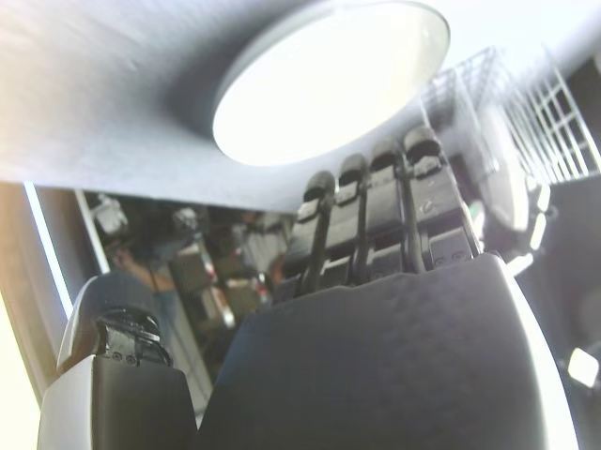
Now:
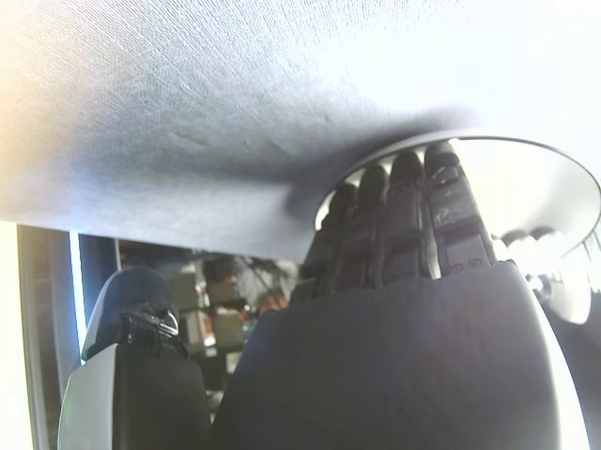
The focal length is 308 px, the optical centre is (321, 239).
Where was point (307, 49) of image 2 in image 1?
out of view
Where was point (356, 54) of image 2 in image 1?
out of view
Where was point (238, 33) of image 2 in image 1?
out of view
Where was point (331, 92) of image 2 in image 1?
out of view
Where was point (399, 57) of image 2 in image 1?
out of view
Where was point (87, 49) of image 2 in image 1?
out of view
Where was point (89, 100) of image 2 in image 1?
out of view
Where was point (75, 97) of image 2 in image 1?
out of view
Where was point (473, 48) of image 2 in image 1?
out of view
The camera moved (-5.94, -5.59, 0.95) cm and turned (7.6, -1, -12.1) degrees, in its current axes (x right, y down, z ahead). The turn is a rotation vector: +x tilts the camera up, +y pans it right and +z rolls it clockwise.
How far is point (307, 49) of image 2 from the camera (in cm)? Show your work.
Same point in image 1: out of view, so can't triangulate
Depth by eye ≈ 10.1 cm
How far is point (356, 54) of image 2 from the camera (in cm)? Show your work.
Same point in image 1: out of view, so can't triangulate
Depth by eye ≈ 10.7 cm
